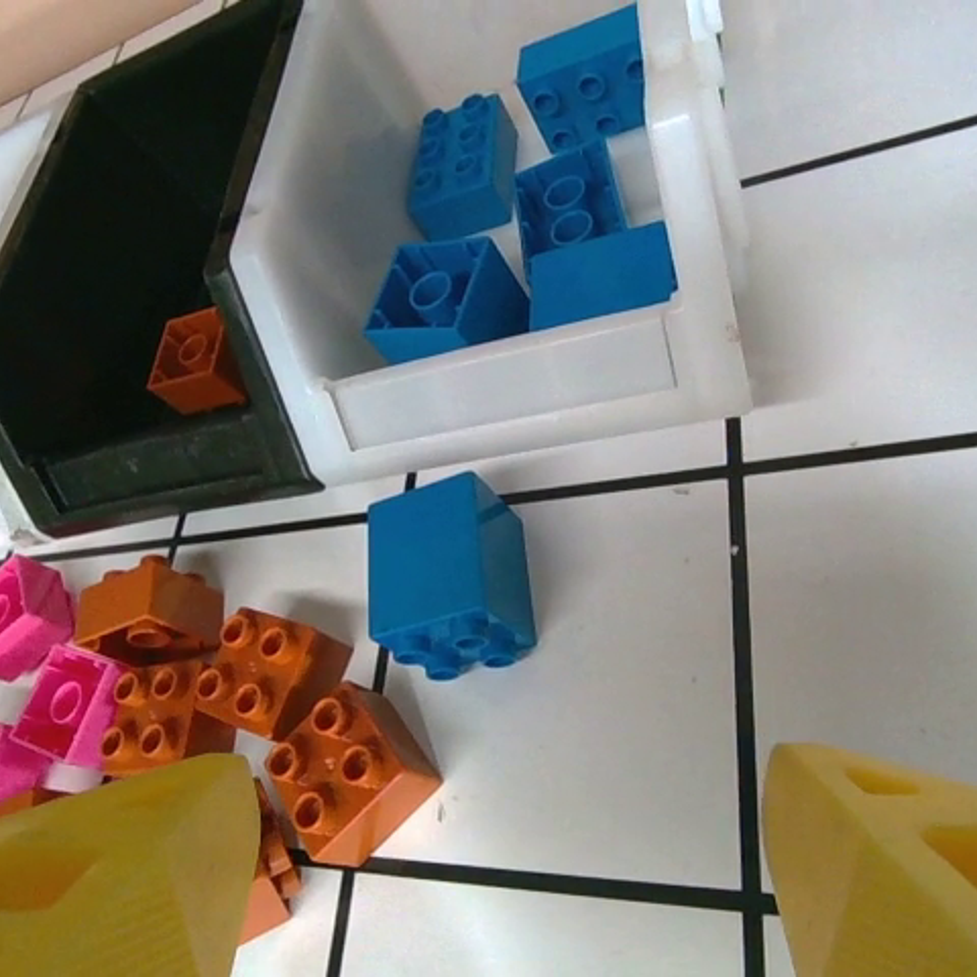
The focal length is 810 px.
### Relative to the gripper, how far over to the left or right is the lone blue brick at (450, 572)?
0.011 m left

### Project the fingertip-to-lone blue brick at (450, 572) vector onto the approach axis: how long is it?
approximately 0.097 m

